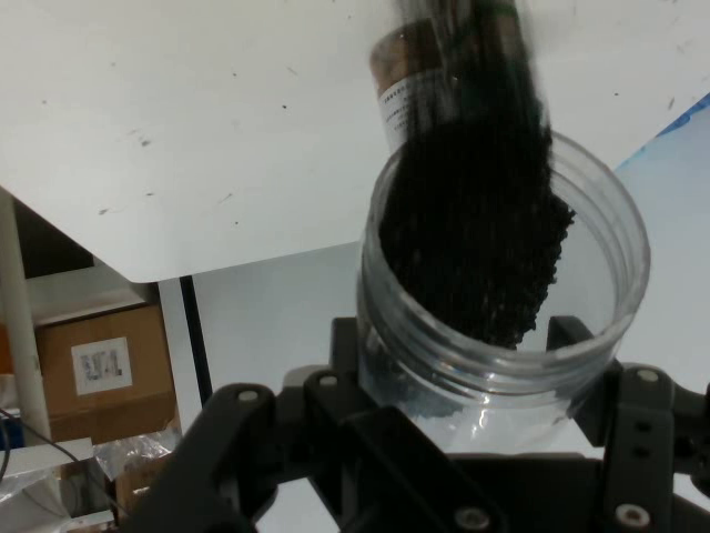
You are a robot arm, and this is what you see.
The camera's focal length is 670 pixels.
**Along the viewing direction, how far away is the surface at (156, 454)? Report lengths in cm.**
139.4

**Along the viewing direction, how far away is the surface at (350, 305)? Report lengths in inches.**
44.1

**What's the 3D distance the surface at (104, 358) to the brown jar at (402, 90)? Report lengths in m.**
1.049

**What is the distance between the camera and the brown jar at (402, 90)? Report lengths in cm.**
38.7

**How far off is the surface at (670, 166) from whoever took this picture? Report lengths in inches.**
41.9

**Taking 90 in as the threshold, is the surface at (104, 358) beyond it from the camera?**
No.

